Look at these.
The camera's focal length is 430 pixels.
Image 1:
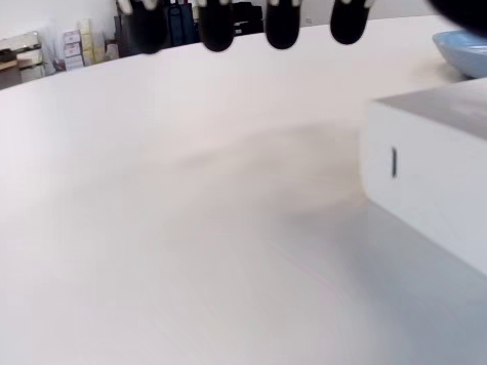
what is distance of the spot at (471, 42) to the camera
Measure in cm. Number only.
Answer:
27.2
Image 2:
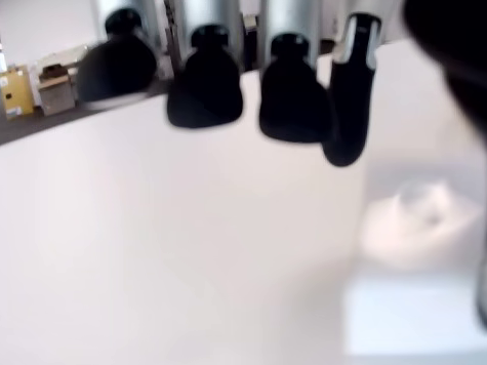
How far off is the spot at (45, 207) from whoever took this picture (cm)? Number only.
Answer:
27.1
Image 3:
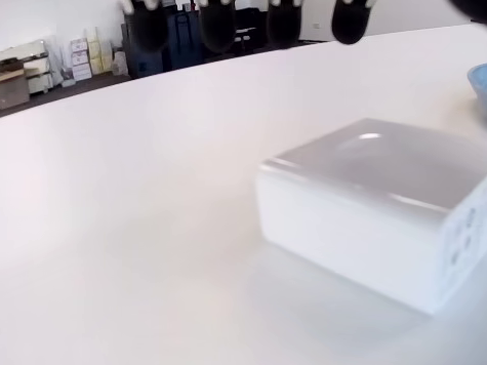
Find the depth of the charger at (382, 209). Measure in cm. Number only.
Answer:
9.4
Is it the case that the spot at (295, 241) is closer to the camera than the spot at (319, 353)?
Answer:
No.
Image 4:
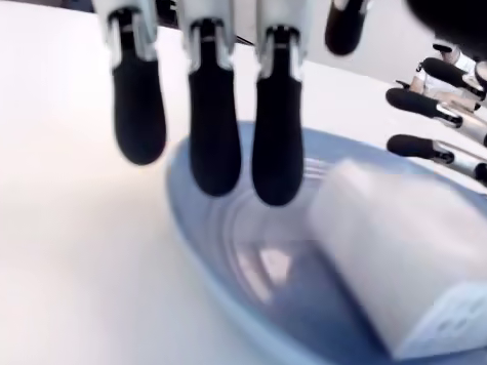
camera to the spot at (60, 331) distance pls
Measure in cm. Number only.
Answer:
8.5
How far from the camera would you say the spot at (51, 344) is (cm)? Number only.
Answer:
8.1
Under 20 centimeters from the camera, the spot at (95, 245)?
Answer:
Yes.
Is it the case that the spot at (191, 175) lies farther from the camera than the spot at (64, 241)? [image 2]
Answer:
Yes.
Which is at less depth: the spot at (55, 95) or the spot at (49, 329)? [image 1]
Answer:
spot at (49, 329)
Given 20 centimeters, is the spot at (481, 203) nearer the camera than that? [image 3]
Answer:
Yes.
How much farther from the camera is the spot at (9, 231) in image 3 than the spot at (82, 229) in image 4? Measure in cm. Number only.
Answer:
5.3
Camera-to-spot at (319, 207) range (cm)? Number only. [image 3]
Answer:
11.0
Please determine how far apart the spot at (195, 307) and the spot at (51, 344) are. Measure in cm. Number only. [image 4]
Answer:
4.2
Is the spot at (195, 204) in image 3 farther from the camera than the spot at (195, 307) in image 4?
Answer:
Yes.
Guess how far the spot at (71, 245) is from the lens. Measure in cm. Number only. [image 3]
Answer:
15.7
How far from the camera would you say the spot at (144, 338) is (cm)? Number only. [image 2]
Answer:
13.7
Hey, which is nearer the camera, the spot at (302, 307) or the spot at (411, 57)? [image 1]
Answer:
spot at (302, 307)
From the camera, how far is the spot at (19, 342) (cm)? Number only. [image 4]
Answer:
7.7
